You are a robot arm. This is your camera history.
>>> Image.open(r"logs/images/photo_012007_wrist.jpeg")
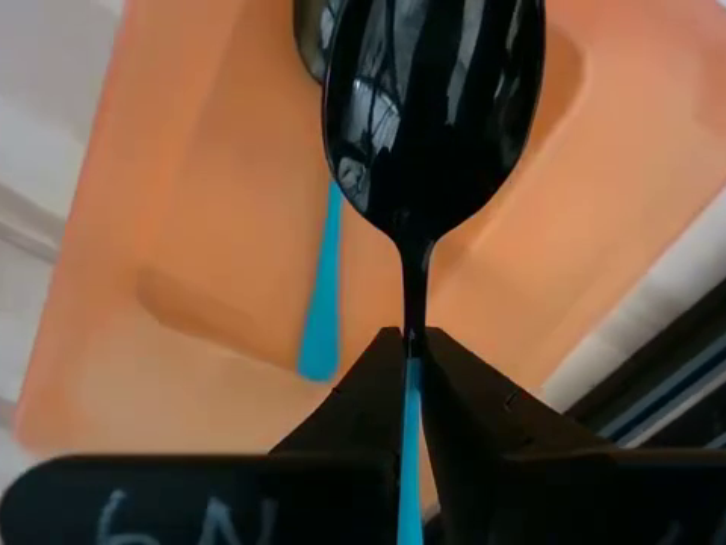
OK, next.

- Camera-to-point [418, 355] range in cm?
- 9.9 centimeters.
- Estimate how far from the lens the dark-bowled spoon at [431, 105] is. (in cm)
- 8.0 centimeters.
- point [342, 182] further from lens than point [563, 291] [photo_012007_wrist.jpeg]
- Nope.
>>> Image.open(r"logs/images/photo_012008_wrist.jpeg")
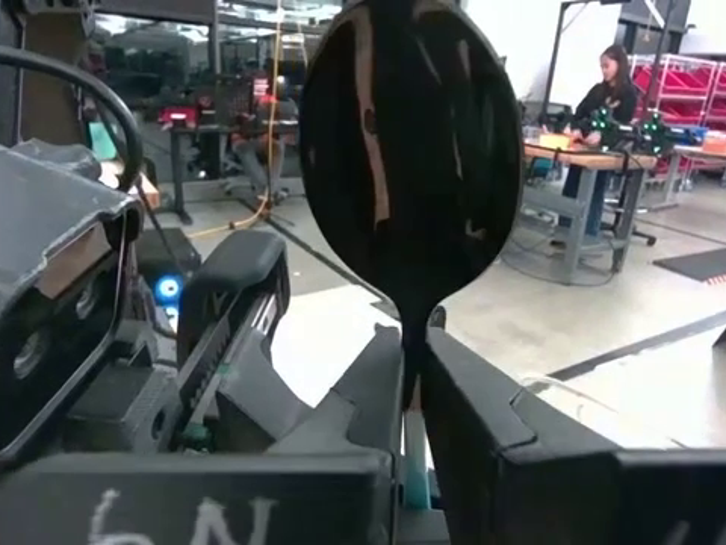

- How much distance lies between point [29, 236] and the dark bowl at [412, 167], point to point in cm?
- 7.4 centimeters.
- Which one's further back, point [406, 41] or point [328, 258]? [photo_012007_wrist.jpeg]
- Point [328, 258].
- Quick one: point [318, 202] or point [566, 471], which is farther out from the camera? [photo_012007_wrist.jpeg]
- Point [318, 202].
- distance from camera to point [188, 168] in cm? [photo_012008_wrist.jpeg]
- 450.2 centimeters.
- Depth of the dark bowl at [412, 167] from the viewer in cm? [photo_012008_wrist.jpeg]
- 9.3 centimeters.
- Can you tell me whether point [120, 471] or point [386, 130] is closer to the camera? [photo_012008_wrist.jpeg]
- Point [120, 471].
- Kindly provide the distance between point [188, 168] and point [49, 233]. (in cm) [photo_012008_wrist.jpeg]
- 475.5 centimeters.
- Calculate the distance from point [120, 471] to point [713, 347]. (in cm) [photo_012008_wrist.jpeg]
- 310.7 centimeters.
